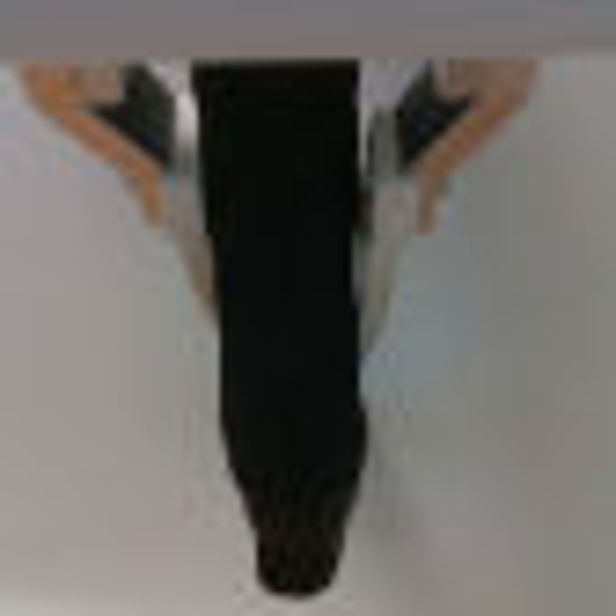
How far away does the white door at (x=517, y=443) sit from the point where this was shot in meters? Leave out the unit.
Answer: 0.312
how about pixel (x=113, y=231), is it farther than 0.1m from the camera
Answer: yes
What's the z-distance of pixel (x=531, y=407) from the camera in meters? Leave out the unit.
Answer: 0.307
how far away is the white door at (x=517, y=443) from pixel (x=531, y=407)
Give it in meters. Leave out the unit.
Answer: 0.017
does the camera sit more than 0.7m from pixel (x=62, y=275)
Answer: no
How far from the camera would you say pixel (x=517, y=502) is in meters? Leave out the unit.
Answer: 0.318
how far is it pixel (x=62, y=275) to pixel (x=517, y=436)
Give it in meters. Leave out the unit.
Answer: 0.192
